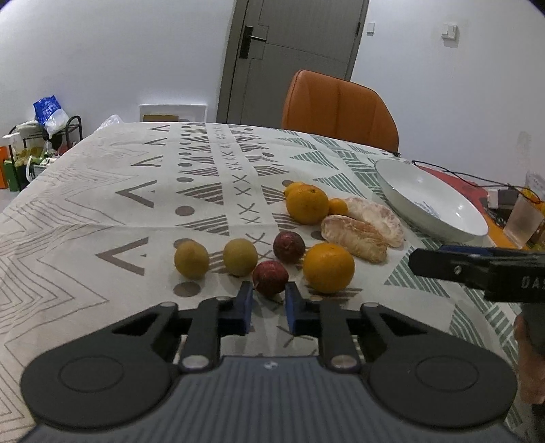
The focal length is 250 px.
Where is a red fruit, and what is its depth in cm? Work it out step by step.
Position in the image: (269, 276)
Edge pixels: (261, 262), (277, 293)
Size in the image = sqrt((277 - 261)^2 + (293 - 262)^2) = 35 px
True size ≈ 2.3 cm
Depth = focal length * true size / size in the image = 250 * 2.3 / 35 = 16.4 cm
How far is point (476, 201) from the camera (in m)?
0.513
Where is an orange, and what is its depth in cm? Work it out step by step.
Position in the image: (328, 265)
Edge pixels: (322, 292), (334, 244)
Size in the image = sqrt((334 - 322)^2 + (292 - 244)^2) = 49 px
True size ≈ 3.6 cm
Depth = focal length * true size / size in the image = 250 * 3.6 / 49 = 18.4 cm
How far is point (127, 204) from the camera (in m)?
0.219
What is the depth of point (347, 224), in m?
0.237
